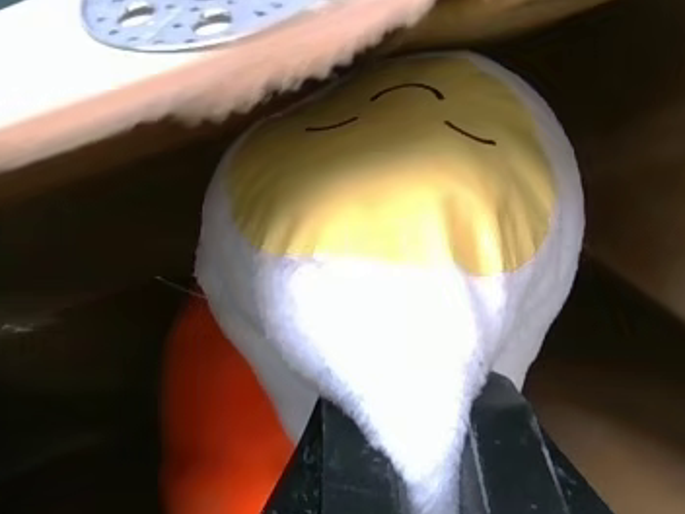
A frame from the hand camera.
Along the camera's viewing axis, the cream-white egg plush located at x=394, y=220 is 82 mm out.
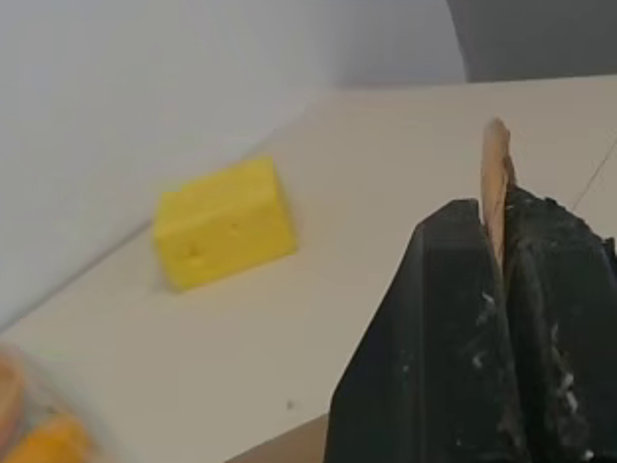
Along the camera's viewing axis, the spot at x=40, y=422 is 469 mm out.
